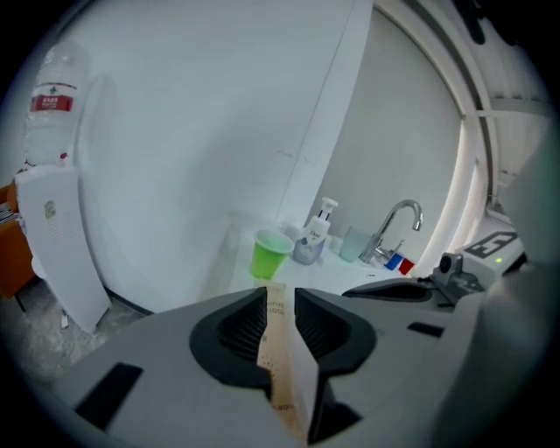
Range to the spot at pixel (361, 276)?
About 14.4 inches.
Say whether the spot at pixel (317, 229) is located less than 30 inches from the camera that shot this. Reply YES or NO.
YES
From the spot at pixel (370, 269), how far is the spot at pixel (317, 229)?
Estimated: 12.8 inches.
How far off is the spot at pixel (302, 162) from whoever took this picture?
The spot at pixel (302, 162) sits about 13.8 inches away.
